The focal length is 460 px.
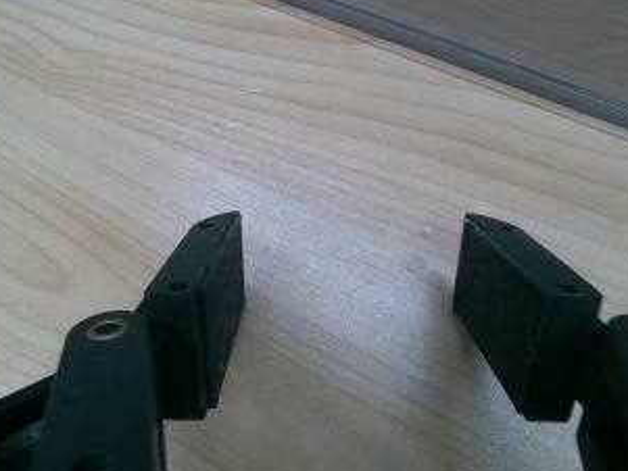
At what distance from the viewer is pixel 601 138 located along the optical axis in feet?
0.43

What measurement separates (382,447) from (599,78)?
130mm

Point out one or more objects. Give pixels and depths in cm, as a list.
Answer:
- table (30, 140): 13.1 cm

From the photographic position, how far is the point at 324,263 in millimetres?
112

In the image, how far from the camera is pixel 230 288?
0.08 meters

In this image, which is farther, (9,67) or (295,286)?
(9,67)

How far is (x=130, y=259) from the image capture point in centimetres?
11.2

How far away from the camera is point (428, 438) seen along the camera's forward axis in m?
0.09

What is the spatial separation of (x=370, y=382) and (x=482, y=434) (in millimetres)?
25

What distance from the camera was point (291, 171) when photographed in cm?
12.6

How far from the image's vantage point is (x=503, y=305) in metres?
0.08

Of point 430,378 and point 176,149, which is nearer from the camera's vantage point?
point 430,378

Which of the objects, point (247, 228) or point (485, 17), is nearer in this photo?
point (247, 228)

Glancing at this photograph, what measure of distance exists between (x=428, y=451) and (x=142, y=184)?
96mm

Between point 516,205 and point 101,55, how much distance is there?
0.452 feet

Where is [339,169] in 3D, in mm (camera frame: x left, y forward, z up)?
(-7, 126, 18)

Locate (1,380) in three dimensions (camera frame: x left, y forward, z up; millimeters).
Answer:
(68, 98, -31)

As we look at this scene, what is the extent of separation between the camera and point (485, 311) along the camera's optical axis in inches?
3.24
